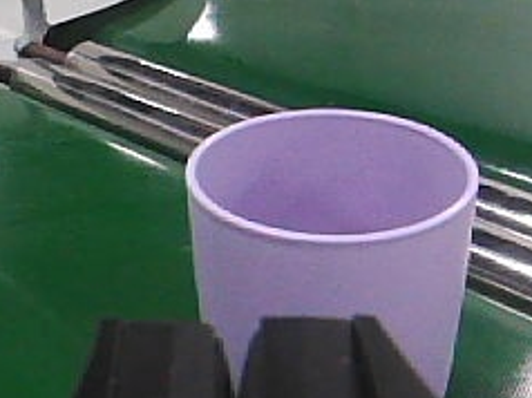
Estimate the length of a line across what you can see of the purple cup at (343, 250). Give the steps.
Physical size ≈ 7.0 cm
Opposite edges: (194, 239), (468, 260)
Apparent size = √((468 - 194)² + (260 - 239)²) = 275 px
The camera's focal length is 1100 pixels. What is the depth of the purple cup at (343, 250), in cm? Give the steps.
Distance = focal length × physical size / apparent size = 1100 × 7.0 / 275 = 28.0 cm
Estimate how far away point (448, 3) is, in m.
0.718
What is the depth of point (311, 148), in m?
0.328
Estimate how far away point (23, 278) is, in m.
0.434
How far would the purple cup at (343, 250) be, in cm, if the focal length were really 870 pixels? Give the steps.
Distance = focal length × physical size / apparent size = 870 × 7.0 / 275 = 22.1 cm
